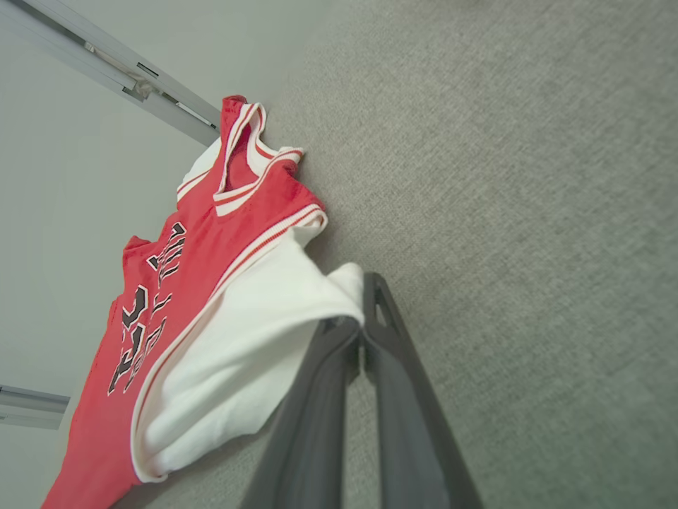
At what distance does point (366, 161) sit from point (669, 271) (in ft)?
0.40

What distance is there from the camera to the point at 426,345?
114 millimetres

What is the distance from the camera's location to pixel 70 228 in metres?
0.74

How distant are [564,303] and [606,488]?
0.04 meters

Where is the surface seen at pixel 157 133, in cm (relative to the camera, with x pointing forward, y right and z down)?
(67.8, -35.2, -23.4)

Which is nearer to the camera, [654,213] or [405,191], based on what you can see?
[654,213]

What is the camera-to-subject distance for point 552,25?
0.391ft

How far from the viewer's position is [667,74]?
0.09 metres

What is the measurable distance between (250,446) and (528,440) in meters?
0.12

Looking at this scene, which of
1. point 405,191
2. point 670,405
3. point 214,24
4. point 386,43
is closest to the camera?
point 670,405

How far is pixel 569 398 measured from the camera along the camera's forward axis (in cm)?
8.3

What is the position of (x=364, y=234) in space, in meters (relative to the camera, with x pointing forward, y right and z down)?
(0.152, 0.011, -0.009)

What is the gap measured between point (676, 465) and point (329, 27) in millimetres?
343

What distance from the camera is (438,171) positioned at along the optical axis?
0.445 ft

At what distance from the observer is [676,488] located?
0.214 feet

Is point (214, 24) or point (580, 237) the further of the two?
point (214, 24)

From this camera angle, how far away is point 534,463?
0.275 feet

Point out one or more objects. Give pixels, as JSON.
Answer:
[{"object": "garment", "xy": [179, 283]}]
